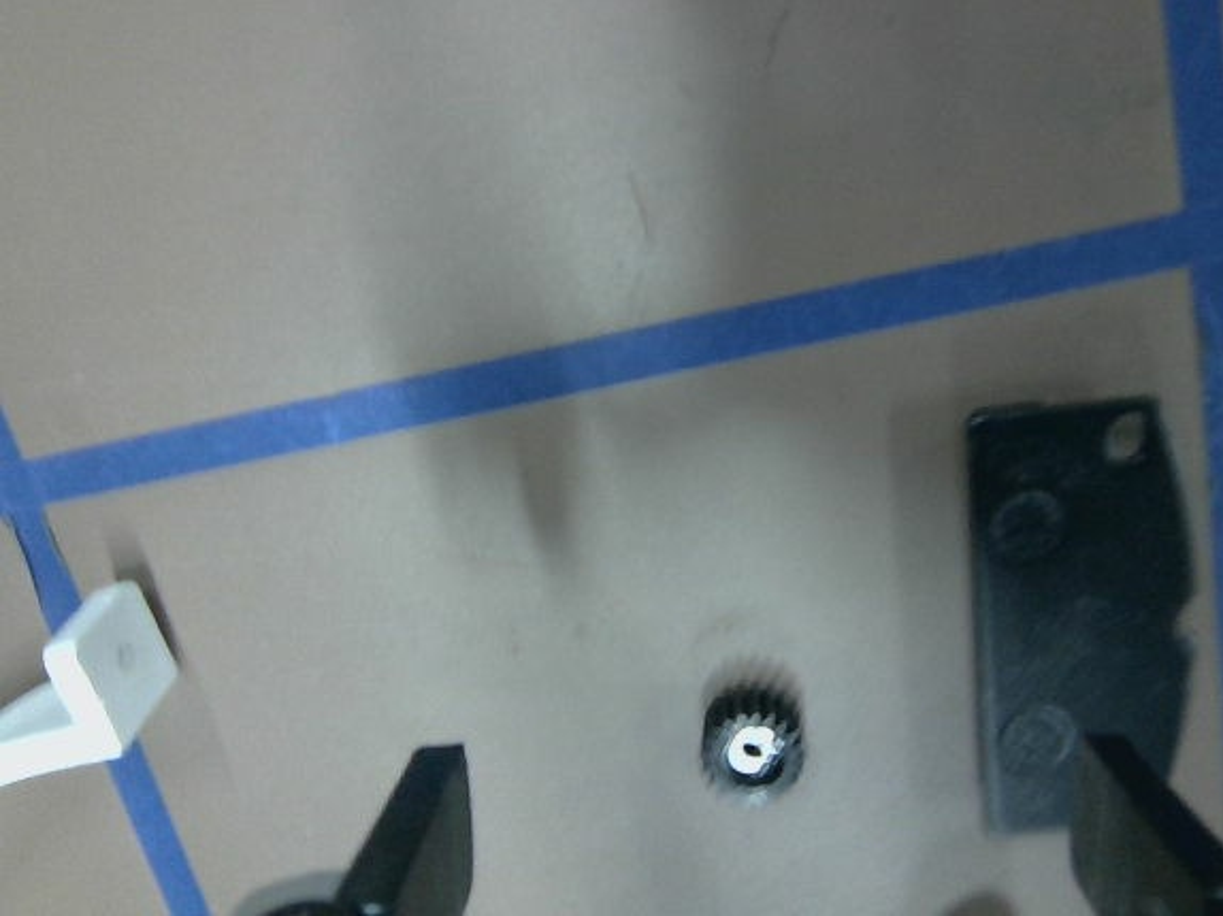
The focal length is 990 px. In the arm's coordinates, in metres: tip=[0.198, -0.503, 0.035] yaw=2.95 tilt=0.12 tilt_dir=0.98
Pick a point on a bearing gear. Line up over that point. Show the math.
Bearing gear: pixel (753, 748)
Spot straight below the gripper: (759, 635)
Gap right in the picture ≈ -0.002 m
Gap up in the picture ≈ -0.024 m
Picture right, in the arm's axes = (cos(yaw), sin(yaw)) = (cos(2.95), sin(2.95)) = (-0.982, 0.190)
Picture up, in the arm's axes = (-sin(yaw), cos(yaw)) = (-0.190, -0.982)
Move = gap right × picture right + gap up × picture up = -0.002 × (-0.982, 0.190) + (-0.024) × (-0.190, -0.982) = (0.007, 0.023) m
Goal = tip + move = (0.198, -0.503) + (0.007, 0.023) = (0.205, -0.480) m
Distance to move = √(0.007² + 0.023²) = 0.024 m
Already lined up (within 0.02 m)? 0.024 ≥ 0.02, so no
